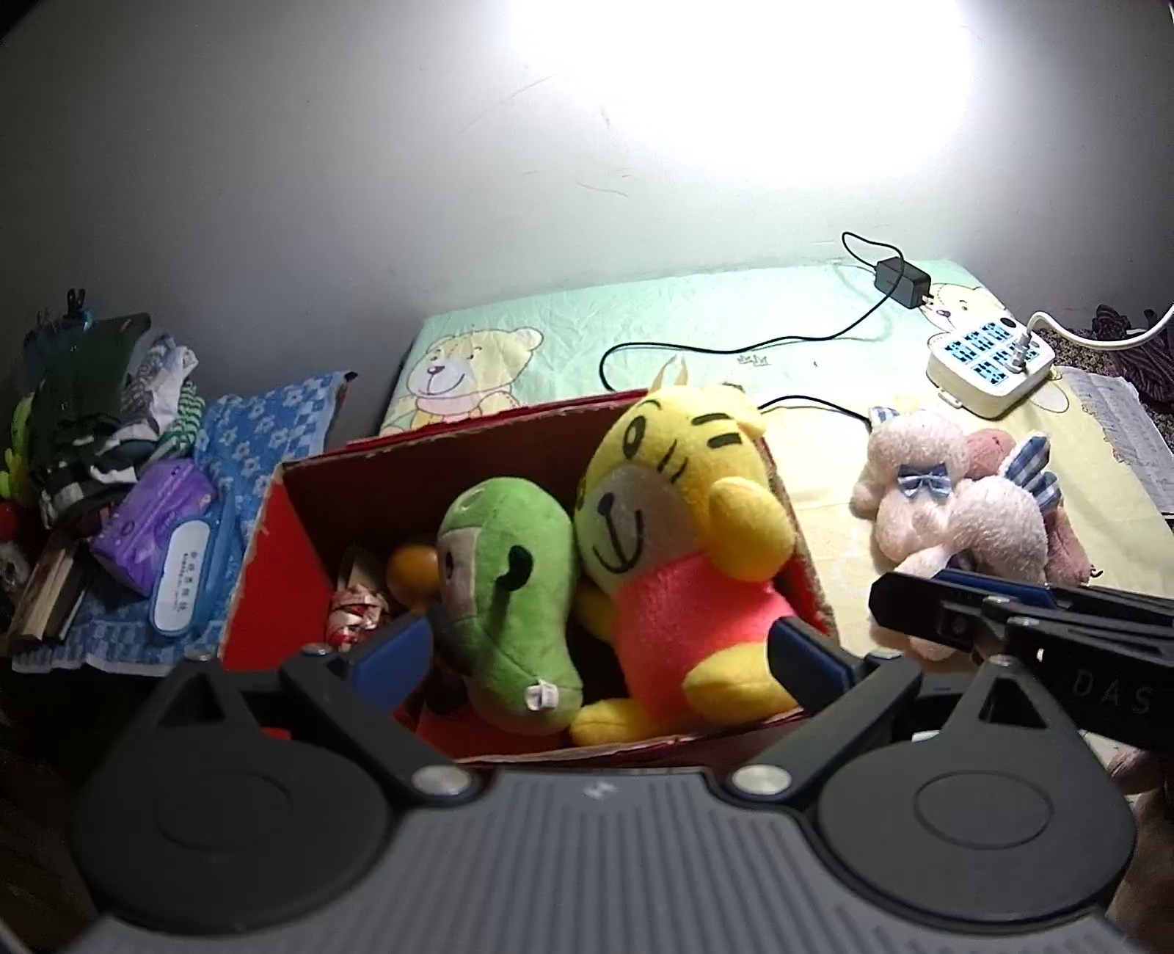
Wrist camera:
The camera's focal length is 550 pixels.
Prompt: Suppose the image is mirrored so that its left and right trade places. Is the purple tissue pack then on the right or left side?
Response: right

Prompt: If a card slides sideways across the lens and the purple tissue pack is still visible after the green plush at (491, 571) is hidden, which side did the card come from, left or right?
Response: right

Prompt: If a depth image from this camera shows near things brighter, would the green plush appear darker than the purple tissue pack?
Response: no

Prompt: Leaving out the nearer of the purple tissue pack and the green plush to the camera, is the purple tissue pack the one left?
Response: yes

